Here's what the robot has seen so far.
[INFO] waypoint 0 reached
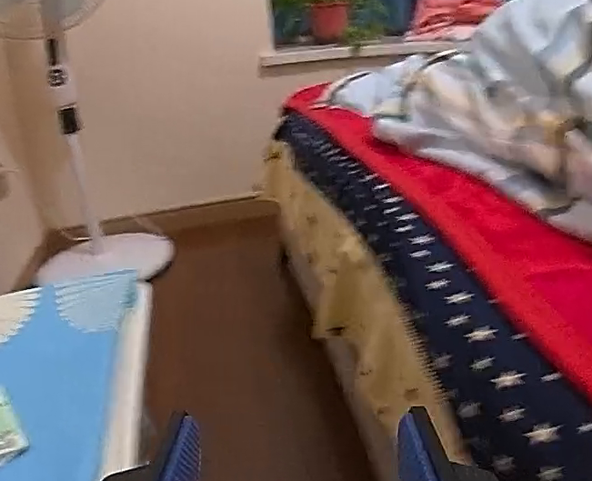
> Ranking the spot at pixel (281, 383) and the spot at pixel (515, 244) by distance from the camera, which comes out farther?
the spot at pixel (281, 383)
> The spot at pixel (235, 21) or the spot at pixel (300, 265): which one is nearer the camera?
the spot at pixel (300, 265)
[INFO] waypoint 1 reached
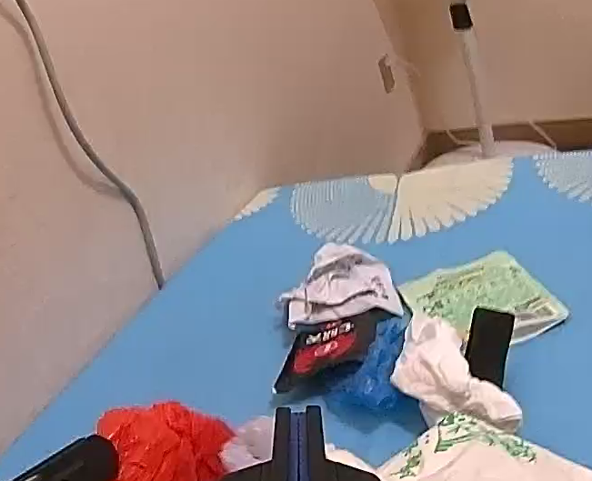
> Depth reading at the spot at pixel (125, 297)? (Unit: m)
0.516 m
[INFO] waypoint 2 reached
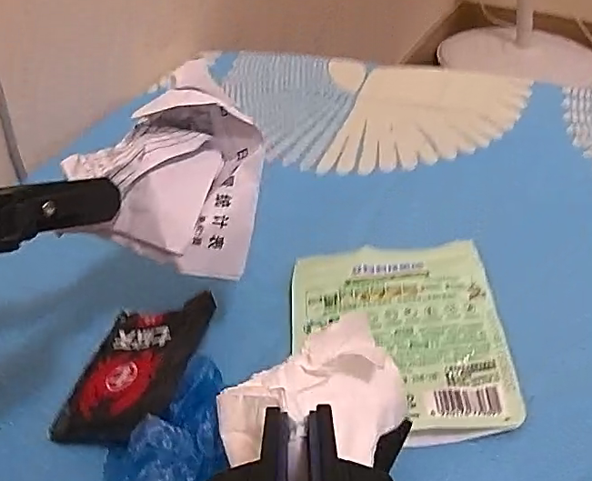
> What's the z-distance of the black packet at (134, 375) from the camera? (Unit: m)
0.241 m
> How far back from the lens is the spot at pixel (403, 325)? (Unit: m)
0.255 m
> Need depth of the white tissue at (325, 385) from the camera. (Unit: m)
0.143 m
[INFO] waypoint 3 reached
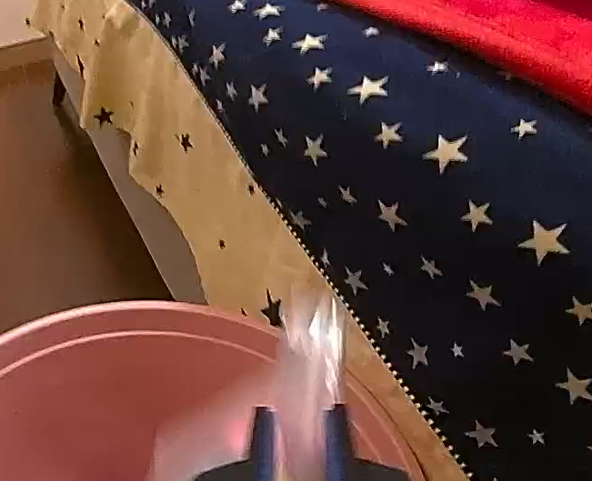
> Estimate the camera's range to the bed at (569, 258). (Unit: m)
0.132 m
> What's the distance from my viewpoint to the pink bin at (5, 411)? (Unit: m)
0.259 m
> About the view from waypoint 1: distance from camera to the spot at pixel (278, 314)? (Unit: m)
0.466 m
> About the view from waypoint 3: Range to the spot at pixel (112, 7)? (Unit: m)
0.445 m
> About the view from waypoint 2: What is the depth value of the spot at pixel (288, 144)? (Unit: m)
0.401 m
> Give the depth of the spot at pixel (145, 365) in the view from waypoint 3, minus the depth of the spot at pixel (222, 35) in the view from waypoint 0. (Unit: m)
-1.253 m
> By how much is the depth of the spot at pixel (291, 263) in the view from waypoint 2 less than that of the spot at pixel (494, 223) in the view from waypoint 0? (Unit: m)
0.099 m
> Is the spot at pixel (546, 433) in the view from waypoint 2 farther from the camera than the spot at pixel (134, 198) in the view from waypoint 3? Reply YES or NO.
NO
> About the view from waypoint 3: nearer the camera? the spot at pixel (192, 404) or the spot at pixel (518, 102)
the spot at pixel (518, 102)
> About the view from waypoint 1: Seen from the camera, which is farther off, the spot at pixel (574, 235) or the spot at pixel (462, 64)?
the spot at pixel (462, 64)
